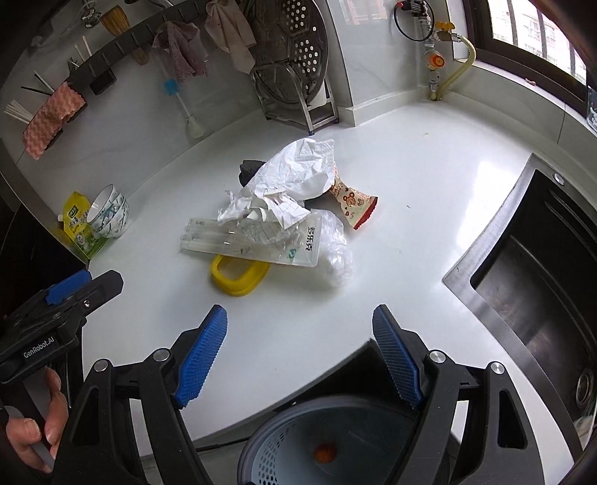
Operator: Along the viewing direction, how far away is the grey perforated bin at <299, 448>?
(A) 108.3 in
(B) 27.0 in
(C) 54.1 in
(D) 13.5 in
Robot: (D) 13.5 in
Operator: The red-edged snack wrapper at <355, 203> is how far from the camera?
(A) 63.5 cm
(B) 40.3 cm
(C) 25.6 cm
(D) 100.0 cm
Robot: (C) 25.6 cm
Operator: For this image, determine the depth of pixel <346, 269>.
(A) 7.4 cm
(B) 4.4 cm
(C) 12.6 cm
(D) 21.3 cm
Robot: (D) 21.3 cm
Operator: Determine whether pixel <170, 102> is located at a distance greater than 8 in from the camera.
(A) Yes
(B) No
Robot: (A) Yes
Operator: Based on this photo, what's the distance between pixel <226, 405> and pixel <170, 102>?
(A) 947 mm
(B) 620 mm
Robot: (B) 620 mm
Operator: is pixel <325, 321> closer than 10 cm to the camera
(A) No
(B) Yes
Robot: (A) No
